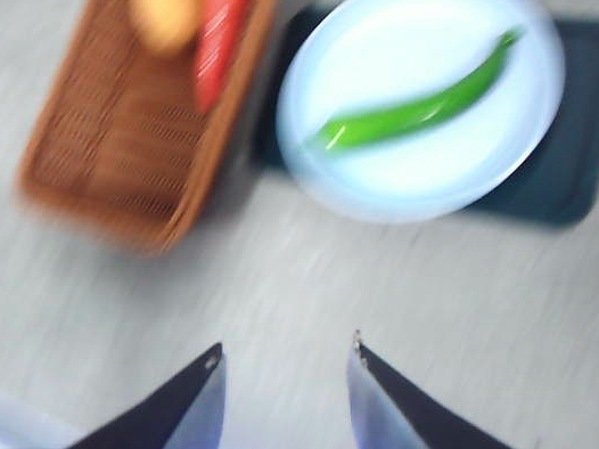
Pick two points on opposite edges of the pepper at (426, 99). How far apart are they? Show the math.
Real span: about 14.1 cm
Edges: (327, 150), (504, 61)
Span in pixels = sqrt((504 - 327)^2 + (150 - 61)^2) = 198 px
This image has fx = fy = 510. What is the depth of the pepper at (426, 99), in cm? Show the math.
Distance from the camera = focal length * real span / span in pixels = 510 * 14.1 / 198 = 36.3 cm
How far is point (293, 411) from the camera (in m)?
0.395
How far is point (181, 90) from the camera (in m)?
0.487
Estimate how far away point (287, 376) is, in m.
0.402
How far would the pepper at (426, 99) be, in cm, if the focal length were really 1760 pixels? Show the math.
Distance from the camera = focal length * real span / span in pixels = 1760 * 14.1 / 198 = 125.3 cm
